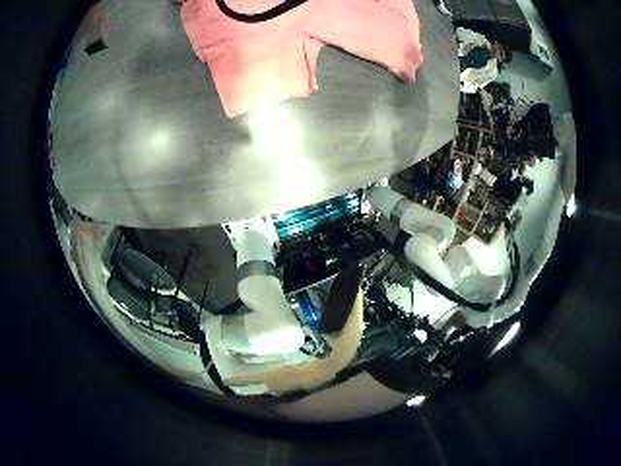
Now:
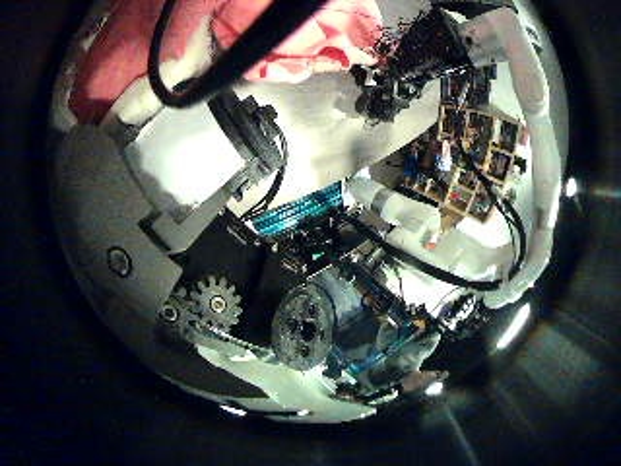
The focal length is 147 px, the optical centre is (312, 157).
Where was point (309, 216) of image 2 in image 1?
[328, 220]
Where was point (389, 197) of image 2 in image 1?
[408, 207]
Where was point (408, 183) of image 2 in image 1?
[417, 199]
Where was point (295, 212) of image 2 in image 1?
[316, 214]
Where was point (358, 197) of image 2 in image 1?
[376, 205]
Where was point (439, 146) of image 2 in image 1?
[451, 164]
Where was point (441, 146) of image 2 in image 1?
[453, 164]
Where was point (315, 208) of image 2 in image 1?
[334, 213]
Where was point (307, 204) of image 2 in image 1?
[327, 208]
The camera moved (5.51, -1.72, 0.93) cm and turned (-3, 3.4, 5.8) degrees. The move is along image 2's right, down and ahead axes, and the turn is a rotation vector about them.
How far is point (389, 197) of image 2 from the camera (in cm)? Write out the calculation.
Match in image 1: (408, 207)
Lens distortion: too large to triangulate
Depth ~ 39.3 cm
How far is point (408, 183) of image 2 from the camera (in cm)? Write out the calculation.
Match in image 1: (417, 199)
Lens distortion: too large to triangulate
Depth ~ 228.9 cm
